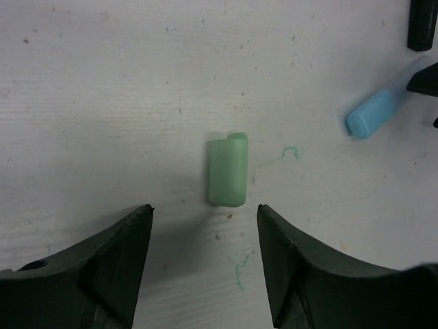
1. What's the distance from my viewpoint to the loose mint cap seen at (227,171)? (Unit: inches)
It's about 6.2 in away.
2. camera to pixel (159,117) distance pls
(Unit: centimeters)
It's roughly 15.4 cm from the lens.
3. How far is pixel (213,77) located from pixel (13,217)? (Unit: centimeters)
About 13.1 cm apart.
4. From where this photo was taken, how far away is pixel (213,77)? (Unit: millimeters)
The camera is 167 mm from pixel (213,77).
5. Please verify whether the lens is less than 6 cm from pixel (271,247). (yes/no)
no
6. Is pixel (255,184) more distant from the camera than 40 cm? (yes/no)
no
